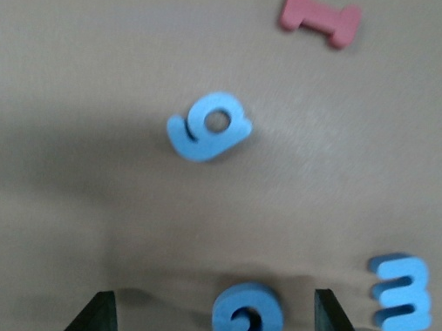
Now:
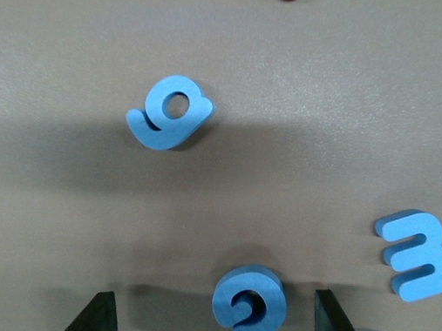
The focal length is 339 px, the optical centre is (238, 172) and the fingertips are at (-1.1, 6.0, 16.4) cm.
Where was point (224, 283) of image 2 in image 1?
[228, 297]
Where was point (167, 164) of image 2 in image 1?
[194, 175]
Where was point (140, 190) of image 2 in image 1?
[160, 197]
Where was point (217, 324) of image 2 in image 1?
out of view
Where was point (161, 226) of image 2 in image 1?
[173, 235]
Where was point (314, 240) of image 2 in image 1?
[314, 268]
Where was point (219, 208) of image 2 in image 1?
[234, 225]
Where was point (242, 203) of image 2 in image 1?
[257, 223]
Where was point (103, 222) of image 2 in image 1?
[109, 228]
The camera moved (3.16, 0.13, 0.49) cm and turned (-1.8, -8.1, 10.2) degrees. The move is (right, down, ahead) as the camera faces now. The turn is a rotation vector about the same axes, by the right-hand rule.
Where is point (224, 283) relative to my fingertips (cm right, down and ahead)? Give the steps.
In image 1: (228, 297)
Lens distortion: small
Corrected for the turn = (228, 297) rotated by (1.8, 8.1, -10.2) degrees = (297, 282)
Parallax in x = 297 - 224 = 73 px
Pixels from centre = 297 - 238 = 59 px
Depth = (focal length · move right - pixels from centre · move ahead) / parallax = (339 · 3.16 - 59 · 0.49) / 73 = (1071.24 - 28.91) / 73 = 1042.33 / 73 = 14.3 cm
Right of the camera = (x - centre x) · depth / focal length = (224 - 238) · 14.3 / 339 = -0.6 cm
Down from the camera = (y - centre y) · depth / focal length = (283 - 172) · 14.3 / 339 = 4.7 cm
Offset = (right, down, depth) - fingertips = (-0.6, 4.7, 14.3) - (-1.1, 6.0, 16.4) = (0.5, -1.3, -2.1) cm
Between the fingers? maybe
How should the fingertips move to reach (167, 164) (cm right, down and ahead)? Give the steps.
In image 1: (194, 175)
Lens distortion: small
Corrected for the turn = (194, 175) rotated by (1.8, 8.1, -10.2) degrees = (242, 168)
Parallax in x = 242 - 167 = 75 px
Pixels from centre = 242 - 238 = 4 px
Depth = (focal length · move right - pixels from centre · move ahead) / parallax = (339 · 3.16 - 4 · 0.49) / 75 = (1071.24 - 1.96) / 75 = 1069.28 / 75 = 14.3 cm
Right of the camera = (x - centre x) · depth / focal length = (167 - 238) · 14.3 / 339 = -3.0 cm
Down from the camera = (y - centre y) · depth / focal length = (164 - 172) · 14.3 / 339 = -0.3 cm
Offset = (right, down, depth) - fingertips = (-3.0, -0.3, 14.3) - (-1.1, 6.0, 16.4) = (-1.9, -6.3, -2.1) cm
Between the fingers? no
